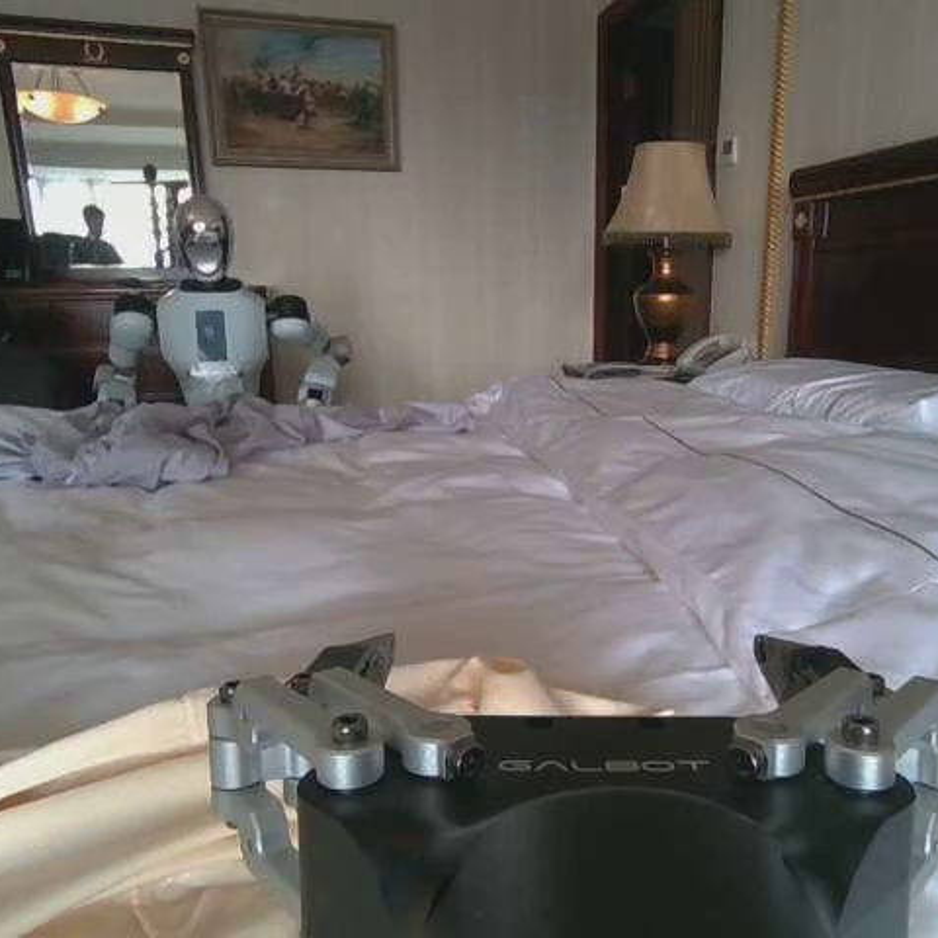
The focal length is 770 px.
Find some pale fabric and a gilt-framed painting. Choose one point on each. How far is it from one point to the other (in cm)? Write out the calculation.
Pale fabric: pixel (83, 835), depth ≈ 33.5 cm
Gilt-framed painting: pixel (299, 88), depth ≈ 331.2 cm
Difference in the image plane ≈ 202.5 cm
Depth difference = 331.2 - 33.5 = 297.7 cm
Distance = √(difference in the image plane² + depth difference²) = √(202.5² + 297.7²) = 360.0 cm
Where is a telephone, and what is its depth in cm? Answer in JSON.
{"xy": [712, 352], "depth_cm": 237.4}
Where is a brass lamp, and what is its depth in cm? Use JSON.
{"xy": [669, 210], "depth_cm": 244.1}
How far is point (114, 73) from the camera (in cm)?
307.3
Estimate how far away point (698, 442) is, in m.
1.05
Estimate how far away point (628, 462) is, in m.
0.99
